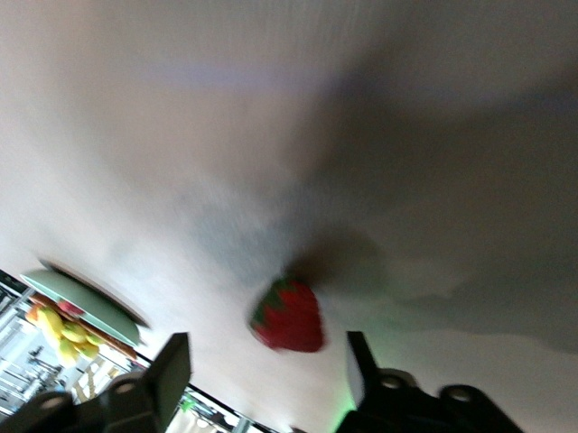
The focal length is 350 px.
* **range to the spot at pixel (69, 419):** 10 centimetres
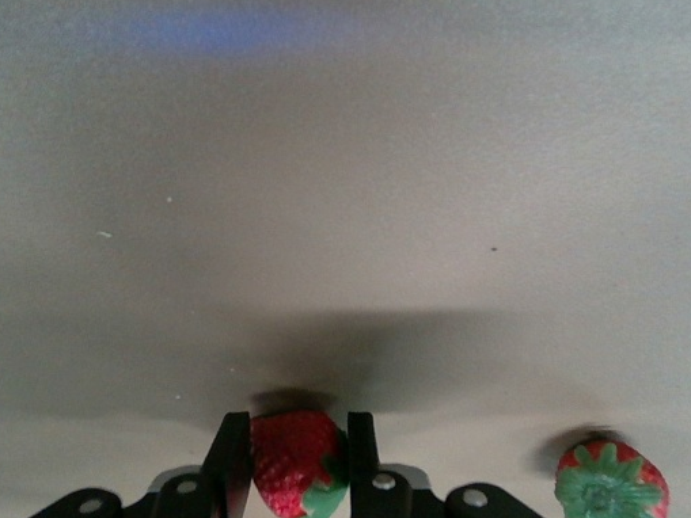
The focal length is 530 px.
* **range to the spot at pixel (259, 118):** 11 centimetres
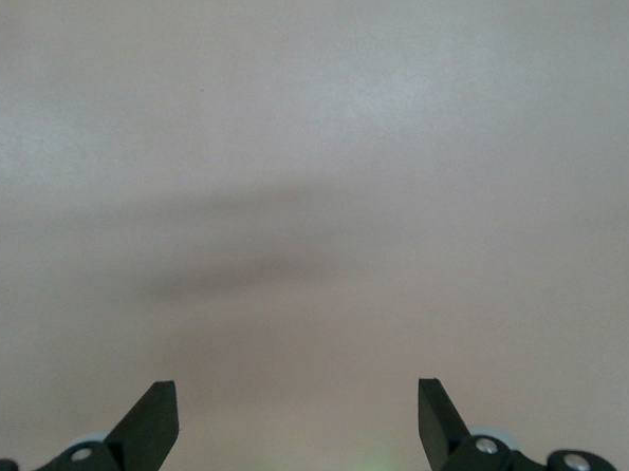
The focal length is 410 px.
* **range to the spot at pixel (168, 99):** 56 centimetres
